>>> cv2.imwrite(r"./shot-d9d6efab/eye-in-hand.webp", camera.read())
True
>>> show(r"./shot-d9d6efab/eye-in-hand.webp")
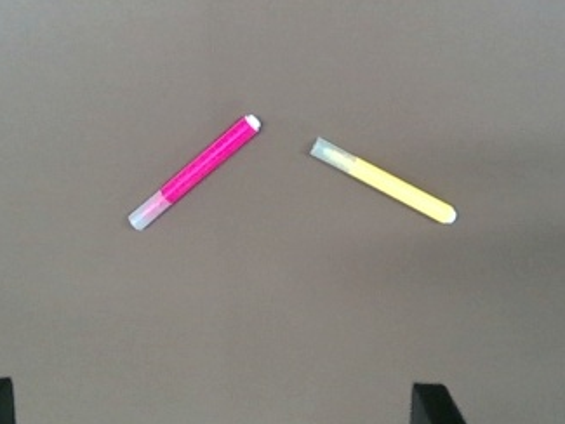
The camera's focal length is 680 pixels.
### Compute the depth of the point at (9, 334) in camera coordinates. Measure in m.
0.582

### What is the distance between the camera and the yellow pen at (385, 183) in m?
0.554

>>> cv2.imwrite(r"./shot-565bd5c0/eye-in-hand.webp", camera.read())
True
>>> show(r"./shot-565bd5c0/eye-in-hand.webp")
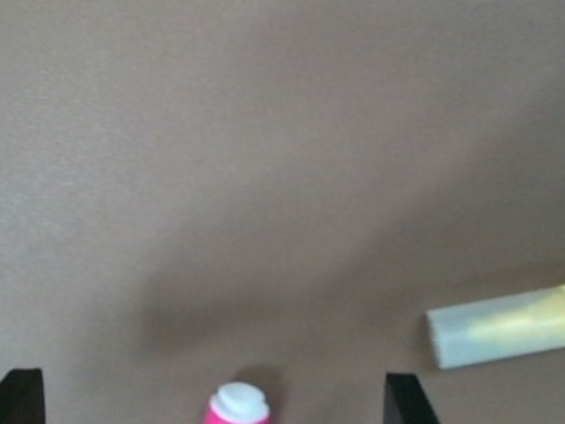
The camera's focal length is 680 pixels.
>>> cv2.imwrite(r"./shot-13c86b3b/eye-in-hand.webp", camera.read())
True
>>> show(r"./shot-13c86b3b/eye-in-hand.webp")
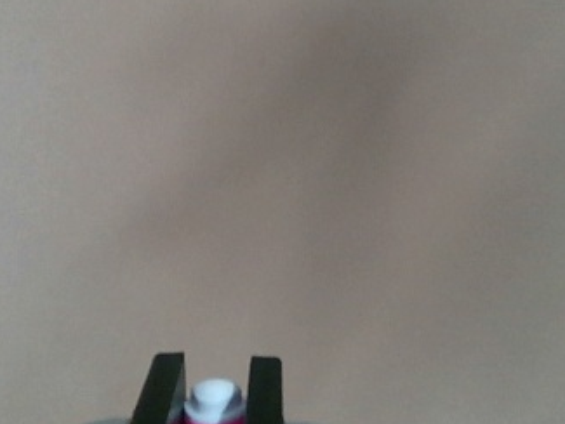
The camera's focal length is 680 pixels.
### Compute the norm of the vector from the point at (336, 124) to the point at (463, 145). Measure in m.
0.082

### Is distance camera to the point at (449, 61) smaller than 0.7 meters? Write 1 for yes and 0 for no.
1

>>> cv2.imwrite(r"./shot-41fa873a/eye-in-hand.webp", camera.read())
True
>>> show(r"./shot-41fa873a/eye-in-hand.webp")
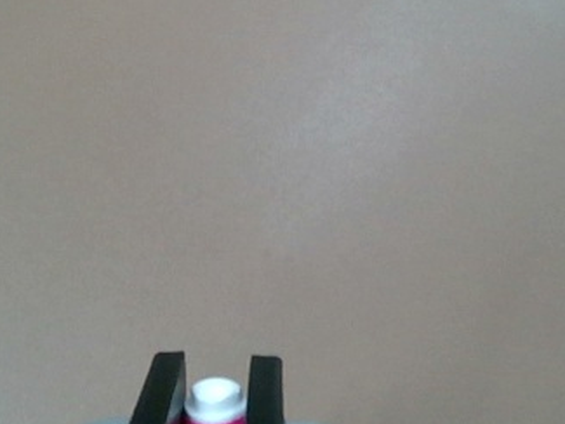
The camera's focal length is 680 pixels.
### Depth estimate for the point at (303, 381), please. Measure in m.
0.332

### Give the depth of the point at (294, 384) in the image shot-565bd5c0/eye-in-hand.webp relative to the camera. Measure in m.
0.190

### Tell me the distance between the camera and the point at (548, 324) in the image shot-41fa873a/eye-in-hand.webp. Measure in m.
0.371

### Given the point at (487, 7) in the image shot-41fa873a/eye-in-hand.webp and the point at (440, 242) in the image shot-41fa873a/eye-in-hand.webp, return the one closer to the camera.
point at (440, 242) in the image shot-41fa873a/eye-in-hand.webp

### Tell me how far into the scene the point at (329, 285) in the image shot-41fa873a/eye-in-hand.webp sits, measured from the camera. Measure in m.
0.358

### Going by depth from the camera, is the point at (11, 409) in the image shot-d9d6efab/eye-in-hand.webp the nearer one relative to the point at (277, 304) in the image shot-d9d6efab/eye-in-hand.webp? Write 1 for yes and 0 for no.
1

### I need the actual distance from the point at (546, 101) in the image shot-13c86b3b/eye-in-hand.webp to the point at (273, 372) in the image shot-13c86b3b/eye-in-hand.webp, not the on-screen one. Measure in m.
0.324

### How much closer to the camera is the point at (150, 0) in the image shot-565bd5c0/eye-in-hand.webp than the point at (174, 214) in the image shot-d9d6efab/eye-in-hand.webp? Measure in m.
0.388

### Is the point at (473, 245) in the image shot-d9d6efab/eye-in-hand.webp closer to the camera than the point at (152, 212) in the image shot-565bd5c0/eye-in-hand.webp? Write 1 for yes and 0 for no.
0

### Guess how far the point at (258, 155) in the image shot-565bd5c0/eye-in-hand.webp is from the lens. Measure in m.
0.180

